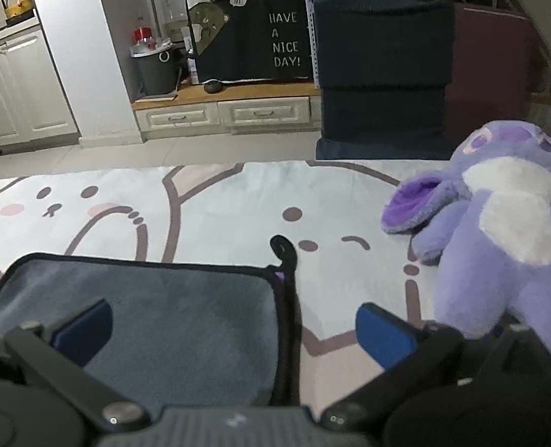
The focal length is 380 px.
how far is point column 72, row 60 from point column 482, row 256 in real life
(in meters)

2.22 meters.

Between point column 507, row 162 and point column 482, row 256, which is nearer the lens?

Point column 482, row 256.

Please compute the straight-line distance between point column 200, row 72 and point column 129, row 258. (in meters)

1.81 meters.

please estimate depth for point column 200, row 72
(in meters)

1.92 meters.

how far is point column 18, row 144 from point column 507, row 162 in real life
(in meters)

2.93 meters.

